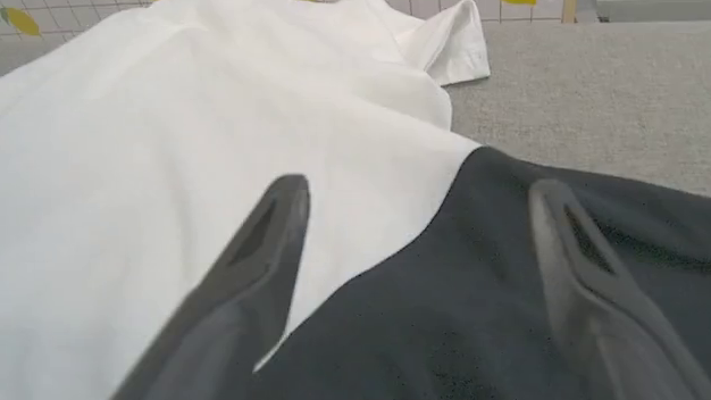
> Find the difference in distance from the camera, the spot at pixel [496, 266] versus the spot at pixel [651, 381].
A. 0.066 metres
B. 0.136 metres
B
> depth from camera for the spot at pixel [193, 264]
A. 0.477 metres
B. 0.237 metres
B
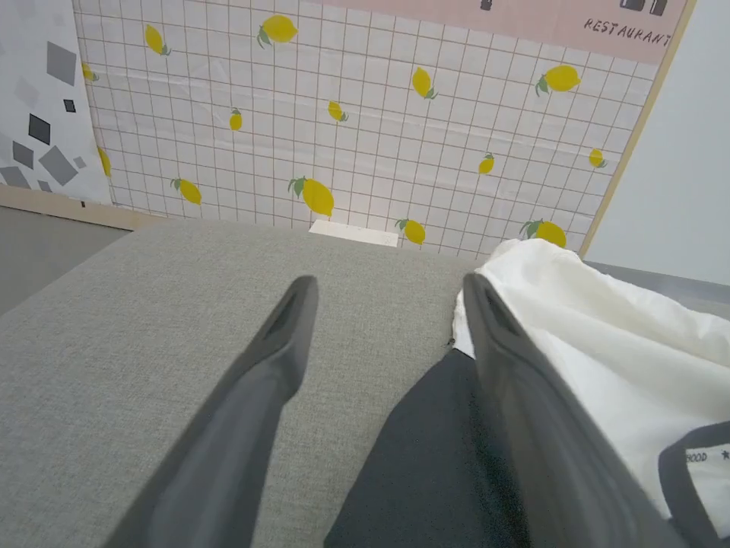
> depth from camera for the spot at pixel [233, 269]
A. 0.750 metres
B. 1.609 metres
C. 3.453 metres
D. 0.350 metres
D
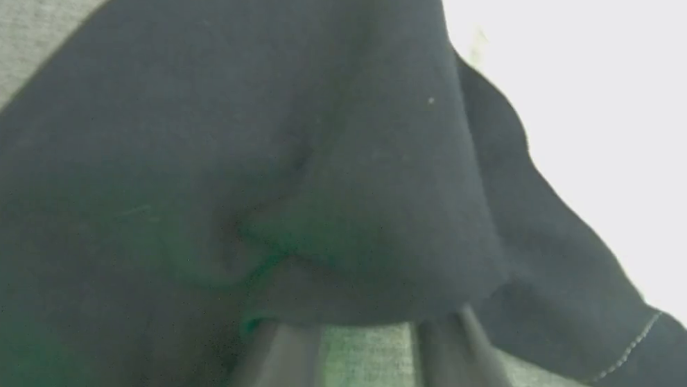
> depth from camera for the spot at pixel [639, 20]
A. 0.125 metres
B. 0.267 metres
A
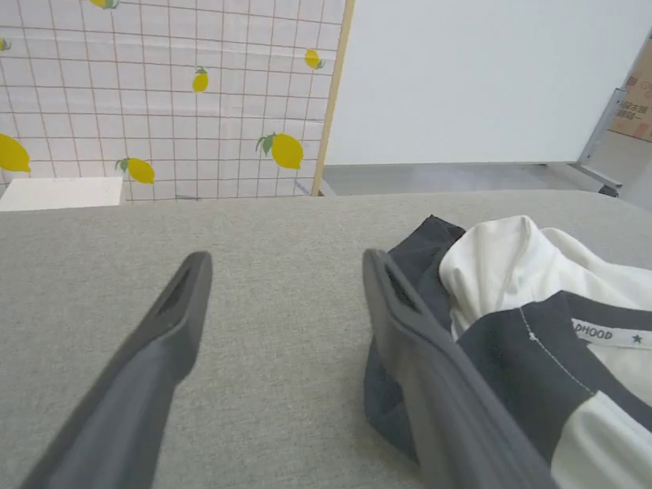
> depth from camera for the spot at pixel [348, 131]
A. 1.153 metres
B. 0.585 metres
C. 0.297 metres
A
